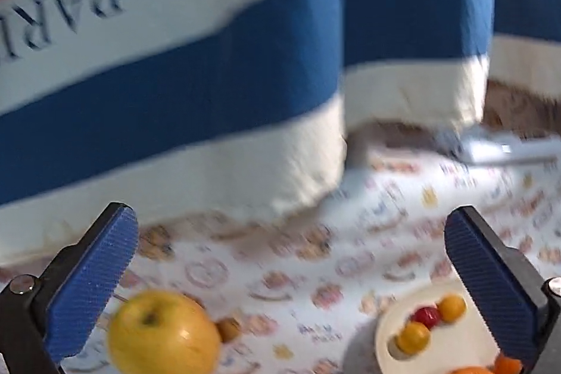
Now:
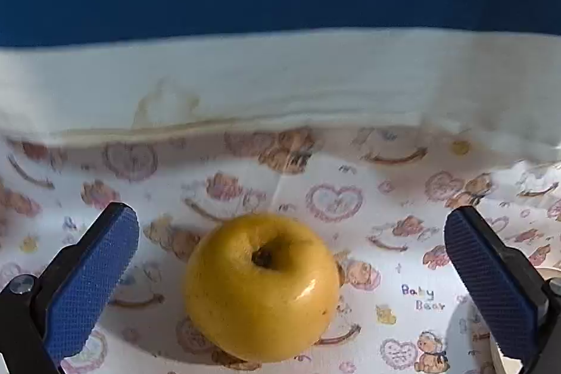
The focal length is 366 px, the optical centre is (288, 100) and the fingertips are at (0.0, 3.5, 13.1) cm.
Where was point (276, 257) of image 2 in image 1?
[155, 318]
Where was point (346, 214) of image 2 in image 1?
[219, 280]
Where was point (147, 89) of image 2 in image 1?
[44, 223]
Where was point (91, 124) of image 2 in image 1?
[22, 248]
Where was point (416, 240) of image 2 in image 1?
[293, 289]
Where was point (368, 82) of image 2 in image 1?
[161, 193]
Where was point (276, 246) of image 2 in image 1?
[155, 310]
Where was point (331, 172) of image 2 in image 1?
[193, 253]
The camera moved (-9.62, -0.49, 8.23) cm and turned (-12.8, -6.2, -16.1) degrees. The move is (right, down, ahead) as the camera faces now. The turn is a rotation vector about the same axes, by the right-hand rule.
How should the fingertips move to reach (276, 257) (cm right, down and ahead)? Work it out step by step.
In image 1: (155, 318)
Lens distortion: too large to triangulate
Estimated depth ≈ 17.0 cm
Right of the camera ≈ -0.6 cm
Down from the camera ≈ 7.8 cm
From the fingertips = (right, down, depth) − fingertips = (-0.6, 7.8, 17.0) − (0.0, 3.5, 13.1) = (-0.6, 4.3, 3.9) cm
Would the fingertips close on that exact spot? no
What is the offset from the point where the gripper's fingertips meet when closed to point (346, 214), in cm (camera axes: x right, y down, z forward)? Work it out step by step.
In image 1: (219, 280)
Lens distortion: too large to triangulate
Estimated depth ≈ 23.3 cm
Right of the camera ≈ 3.8 cm
Down from the camera ≈ 7.6 cm
From the fingertips = (right, down, depth) − fingertips = (3.8, 7.6, 23.3) − (0.0, 3.5, 13.1) = (3.8, 4.1, 10.2) cm
Would the fingertips close on that exact spot? no
